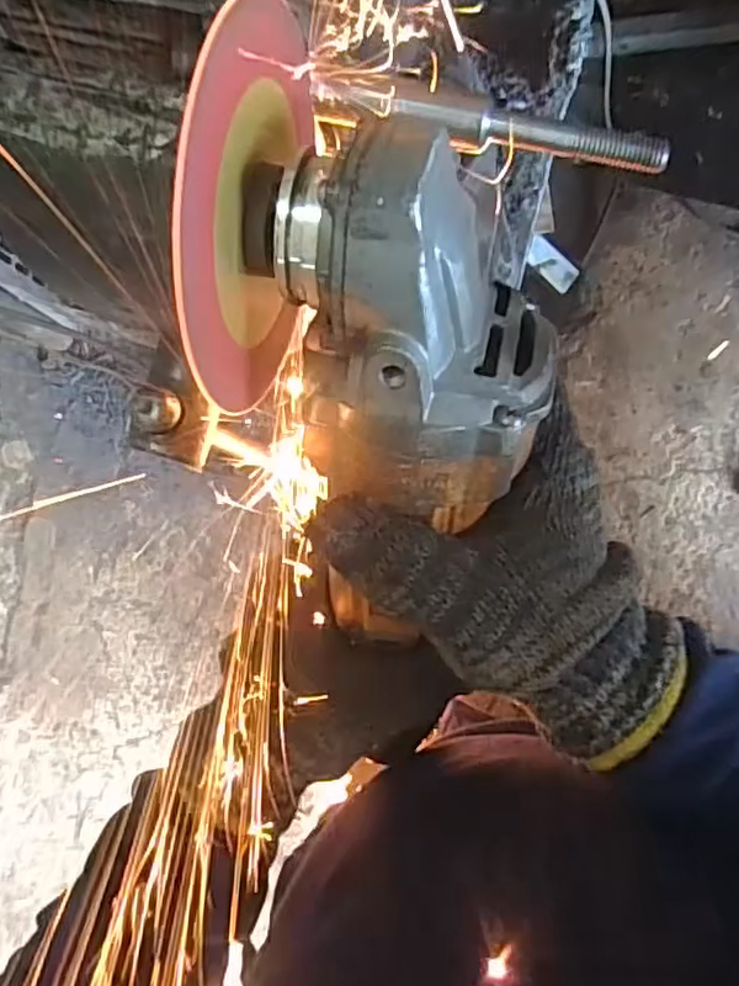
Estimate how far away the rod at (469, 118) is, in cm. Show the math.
Edges: (311, 82), (668, 166)
Physical size ≈ 10.8 cm
Apparent size = √((668 - 311)² + (166 - 82)²) = 367 px
Focal length ≈ 720 px
Distance from the camera = focal length · physical size / apparent size = 720 · 10.8 / 367 = 21.2 cm
